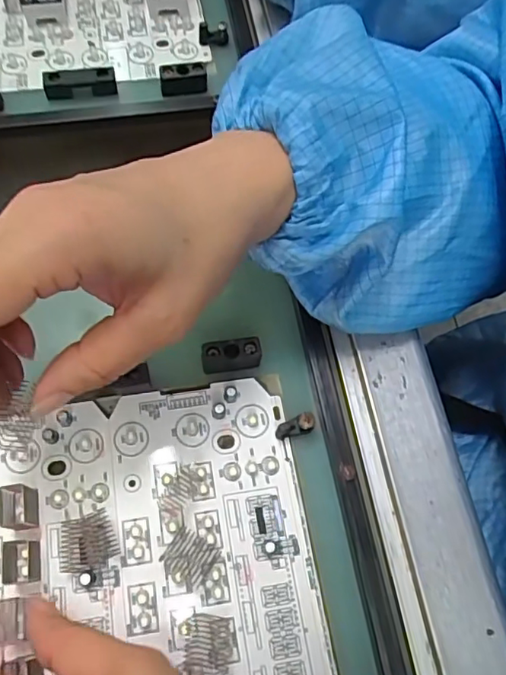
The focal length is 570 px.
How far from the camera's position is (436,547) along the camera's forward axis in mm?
263

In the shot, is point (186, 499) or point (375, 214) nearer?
point (375, 214)

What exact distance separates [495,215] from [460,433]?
0.154 meters

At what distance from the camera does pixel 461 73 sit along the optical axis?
297 mm

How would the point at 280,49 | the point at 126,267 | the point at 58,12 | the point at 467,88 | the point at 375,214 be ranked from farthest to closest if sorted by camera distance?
1. the point at 58,12
2. the point at 467,88
3. the point at 280,49
4. the point at 375,214
5. the point at 126,267

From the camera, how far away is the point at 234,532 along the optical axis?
26.7cm

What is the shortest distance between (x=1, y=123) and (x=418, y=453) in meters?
0.307

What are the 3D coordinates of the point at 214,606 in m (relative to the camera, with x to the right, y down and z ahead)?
(-0.017, 0.121, 0.254)

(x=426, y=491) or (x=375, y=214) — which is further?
(x=426, y=491)

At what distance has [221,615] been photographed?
0.828ft

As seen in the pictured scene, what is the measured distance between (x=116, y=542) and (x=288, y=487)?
0.279 ft

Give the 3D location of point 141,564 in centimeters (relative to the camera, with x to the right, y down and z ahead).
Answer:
(-5.2, 10.4, 25.8)

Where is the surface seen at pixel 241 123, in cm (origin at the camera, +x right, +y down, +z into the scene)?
(-0.5, -9.4, 24.9)

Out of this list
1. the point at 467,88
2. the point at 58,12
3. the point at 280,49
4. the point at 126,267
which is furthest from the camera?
the point at 58,12

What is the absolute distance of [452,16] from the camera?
352 millimetres

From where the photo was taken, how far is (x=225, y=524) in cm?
26.8

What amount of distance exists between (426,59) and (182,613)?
303 millimetres

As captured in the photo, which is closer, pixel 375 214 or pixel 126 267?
pixel 126 267

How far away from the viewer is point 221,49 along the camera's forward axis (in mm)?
393

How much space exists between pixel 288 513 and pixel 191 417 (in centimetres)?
6.7

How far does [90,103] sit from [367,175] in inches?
8.12

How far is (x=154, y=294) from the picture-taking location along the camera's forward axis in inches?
7.76

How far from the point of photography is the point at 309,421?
27.6cm
